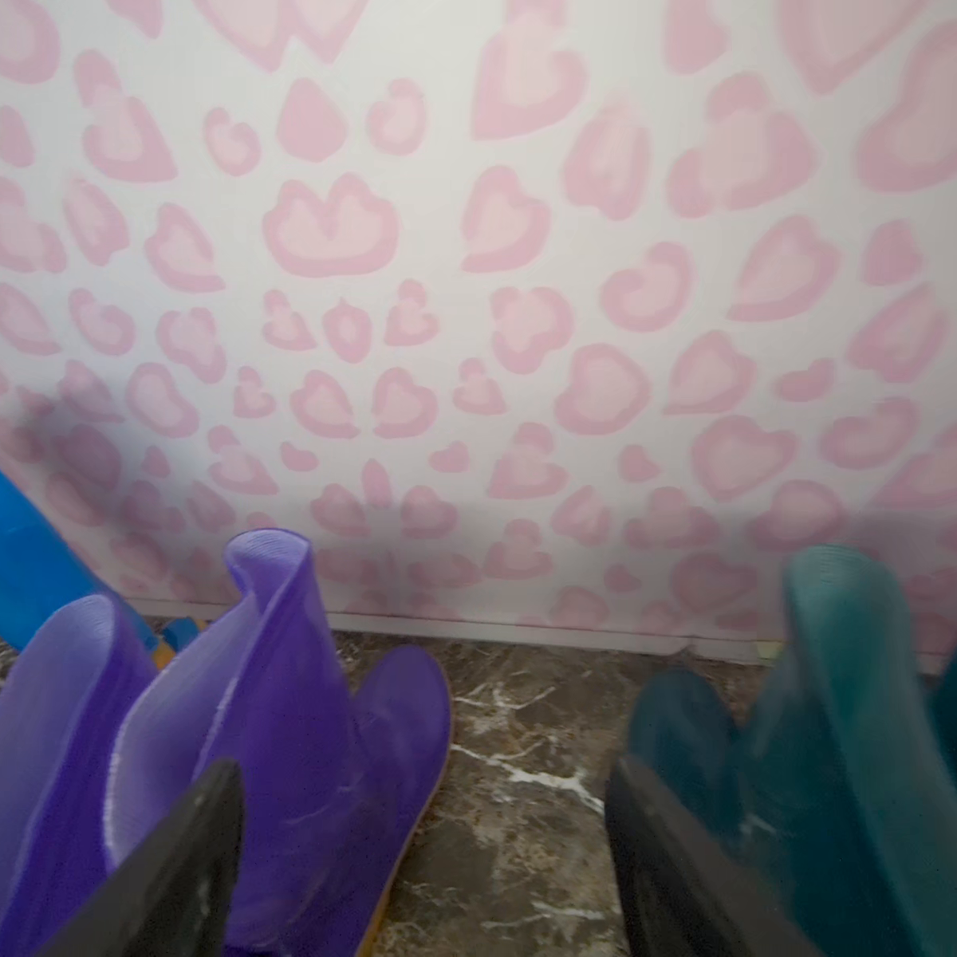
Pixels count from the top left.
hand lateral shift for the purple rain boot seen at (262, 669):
left: 7 cm
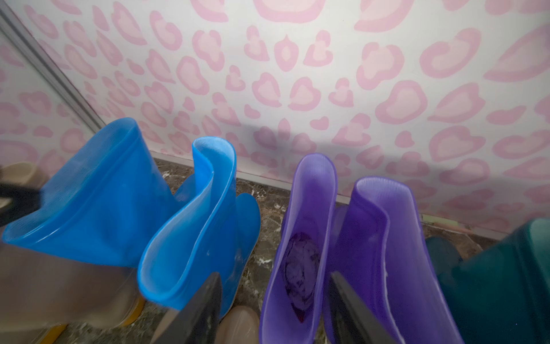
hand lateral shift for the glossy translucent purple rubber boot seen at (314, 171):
right: 4 cm
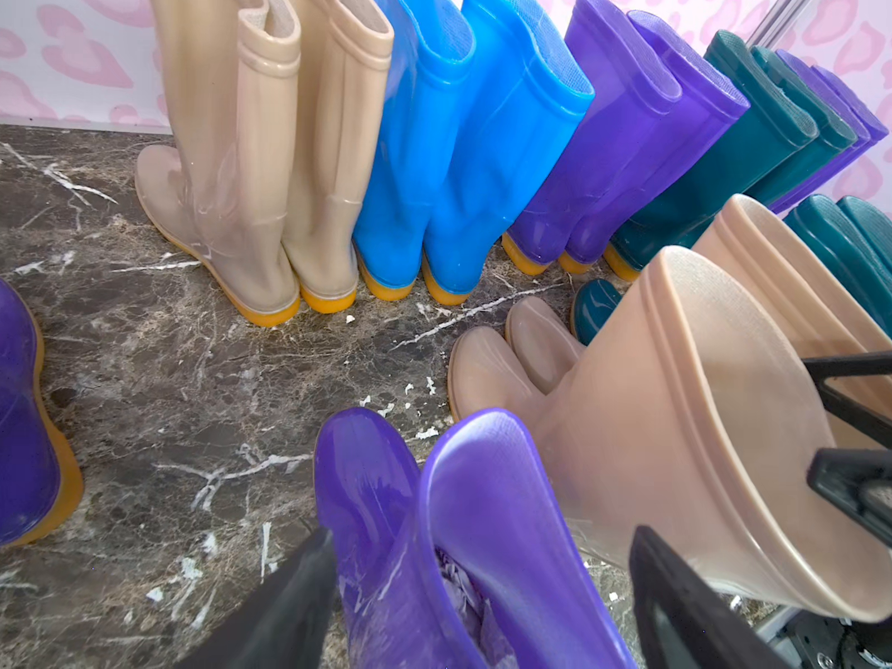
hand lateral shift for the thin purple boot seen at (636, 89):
right: 14 cm
